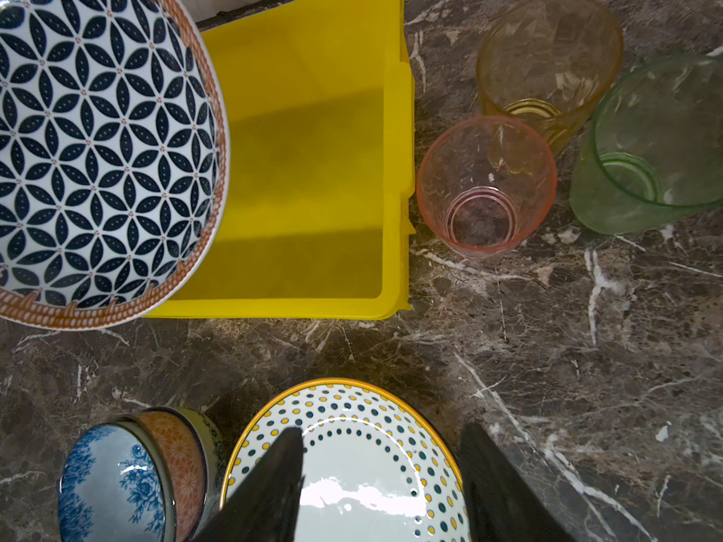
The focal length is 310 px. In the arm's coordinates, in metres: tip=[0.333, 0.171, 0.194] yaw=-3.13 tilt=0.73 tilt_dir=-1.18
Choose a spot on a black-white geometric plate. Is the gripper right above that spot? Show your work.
Black-white geometric plate: at (89, 142)
Where the gripper would land: (446, 372)
Offset right in the image ≈ -0.165 m
Offset up in the image ≈ 0.128 m
Image right, in the arm's axes = (cos(yaw), sin(yaw)) = (cos(-3.13), sin(-3.13)) = (-1.000, -0.012)
Image up, in the arm's axes = (-sin(yaw), cos(yaw)) = (0.012, -1.000)
Move = offset right · image right + offset up · image up = -0.165 · (-1.000, -0.012) + 0.128 · (0.012, -1.000) = (0.167, -0.126) m
Goal = tip + move = (0.333, 0.171) + (0.167, -0.126) = (0.500, 0.045) m
Length of the move = √(0.167² + (-0.126)²) = 0.209 m
Lined up (within 0.02 m)? 0.209 ≥ 0.02, so no
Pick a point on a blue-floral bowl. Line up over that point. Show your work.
Blue-floral bowl: at (113, 501)
Where the gripper would land: (446, 372)
Offset right in the image ≈ -0.296 m
Offset up in the image ≈ -0.107 m
Image right, in the arm's axes = (cos(yaw), sin(yaw)) = (cos(-3.13), sin(-3.13)) = (-1.000, -0.012)
Image up, in the arm's axes = (-sin(yaw), cos(yaw)) = (0.012, -1.000)
Move = offset right · image right + offset up · image up = -0.296 · (-1.000, -0.012) + (-0.107) · (0.012, -1.000) = (0.295, 0.111) m
Goal = tip + move = (0.333, 0.171) + (0.295, 0.111) = (0.628, 0.282) m
Length of the move = √(0.295² + 0.111²) = 0.315 m
Lined up already (within 0.02 m)? 0.315 ≥ 0.02, so no
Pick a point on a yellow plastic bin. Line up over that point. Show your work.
Yellow plastic bin: at (308, 249)
Where the gripper would land: (446, 372)
Offset right in the image ≈ -0.133 m
Offset up in the image ≈ 0.113 m
Image right, in the arm's axes = (cos(yaw), sin(yaw)) = (cos(-3.13), sin(-3.13)) = (-1.000, -0.012)
Image up, in the arm's axes = (-sin(yaw), cos(yaw)) = (0.012, -1.000)
Move = offset right · image right + offset up · image up = -0.133 · (-1.000, -0.012) + 0.113 · (0.012, -1.000) = (0.134, -0.111) m
Goal = tip + move = (0.333, 0.171) + (0.134, -0.111) = (0.467, 0.060) m
Length of the move = √(0.134² + (-0.111)²) = 0.174 m
Lined up already (within 0.02 m)? 0.174 ≥ 0.02, so no
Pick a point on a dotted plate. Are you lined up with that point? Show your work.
Dotted plate: at (381, 490)
Where the gripper would land: (446, 372)
Offset right in the image ≈ -0.055 m
Offset up in the image ≈ -0.086 m
Image right, in the arm's axes = (cos(yaw), sin(yaw)) = (cos(-3.13), sin(-3.13)) = (-1.000, -0.012)
Image up, in the arm's axes = (-sin(yaw), cos(yaw)) = (0.012, -1.000)
Move = offset right · image right + offset up · image up = -0.055 · (-1.000, -0.012) + (-0.086) · (0.012, -1.000) = (0.054, 0.087) m
Goal = tip + move = (0.333, 0.171) + (0.054, 0.087) = (0.387, 0.258) m
Length of the move = √(0.054² + 0.087²) = 0.102 m
Lined up (within 0.02 m)? 0.102 ≥ 0.02, so no
